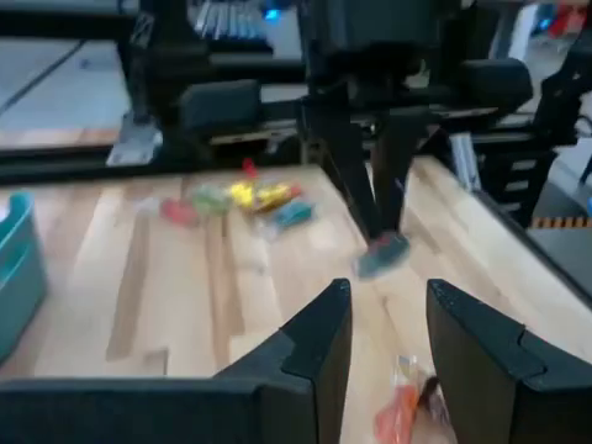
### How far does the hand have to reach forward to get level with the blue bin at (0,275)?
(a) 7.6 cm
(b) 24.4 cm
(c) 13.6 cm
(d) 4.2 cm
(c) 13.6 cm

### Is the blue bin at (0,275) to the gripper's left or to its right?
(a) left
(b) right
(a) left

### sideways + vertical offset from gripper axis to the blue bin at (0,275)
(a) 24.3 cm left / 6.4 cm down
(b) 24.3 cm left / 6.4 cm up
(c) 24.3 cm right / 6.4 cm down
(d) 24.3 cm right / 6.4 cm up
(a) 24.3 cm left / 6.4 cm down

